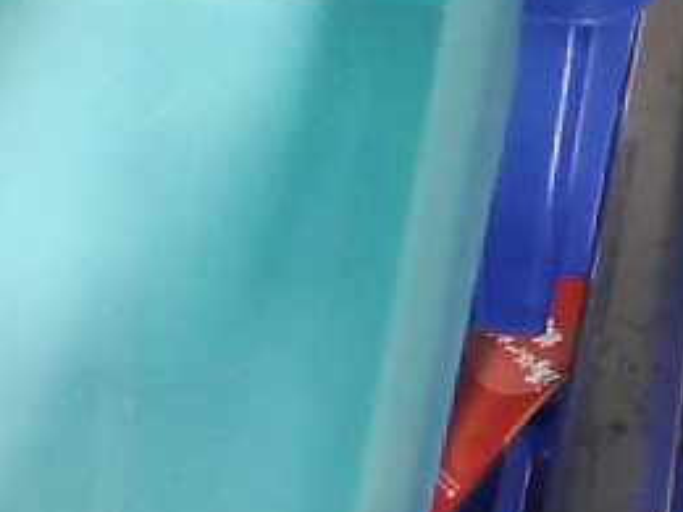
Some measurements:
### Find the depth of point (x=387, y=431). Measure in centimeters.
The camera is 14 centimeters from point (x=387, y=431).

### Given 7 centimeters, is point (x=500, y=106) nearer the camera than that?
no

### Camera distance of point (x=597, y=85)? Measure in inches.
It's 16 inches away.

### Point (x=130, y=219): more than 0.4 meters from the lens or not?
no

